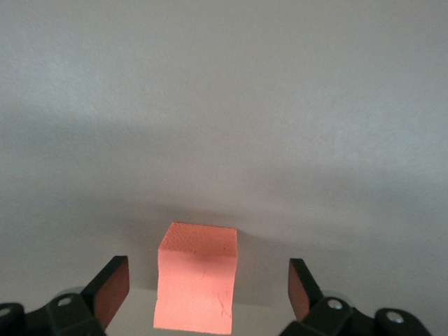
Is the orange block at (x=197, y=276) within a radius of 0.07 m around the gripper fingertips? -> yes
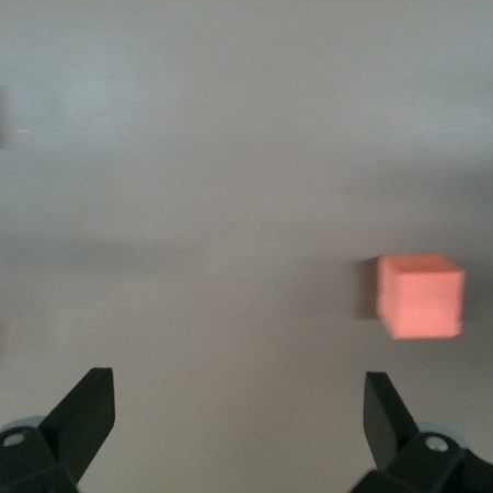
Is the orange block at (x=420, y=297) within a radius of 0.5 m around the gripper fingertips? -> yes
